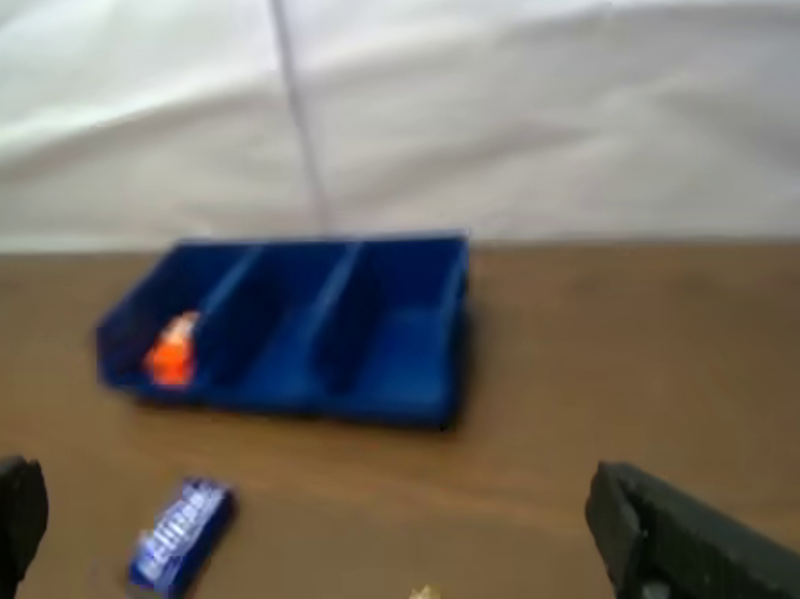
What would it take, sideways and vertically, for the arm to point at the blue pack at 172,551? Don't use digits.
Left ninety-four millimetres / down two hundred thirty-eight millimetres.
From the fingertips, how far forward (along the gripper axis) is the blue pack at 172,551? Don't use digits.
One hundred sixty millimetres.
How far ahead along the tool axis is the blue tray at 328,328 from the TCP? Don't use digits.
Two hundred ninety-six millimetres.
